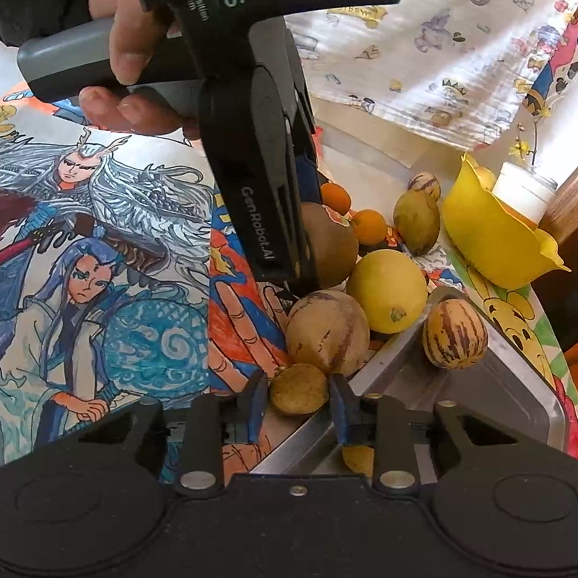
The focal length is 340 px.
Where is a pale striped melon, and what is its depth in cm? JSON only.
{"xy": [327, 331], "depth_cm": 17.0}
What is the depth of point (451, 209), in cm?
40.8
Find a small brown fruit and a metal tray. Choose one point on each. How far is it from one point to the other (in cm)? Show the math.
Small brown fruit: pixel (299, 389), depth ≈ 15.6 cm
Metal tray: pixel (499, 396), depth ≈ 25.1 cm
Offset in the image plane ≈ 18.0 cm
Depth offset = 25.1 − 15.6 = 9.5 cm
Total distance = √(offset in the image plane² + depth offset²) = √(18.0² + 9.5²) = 20.4 cm
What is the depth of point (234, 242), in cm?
22.6
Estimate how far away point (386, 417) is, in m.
0.084
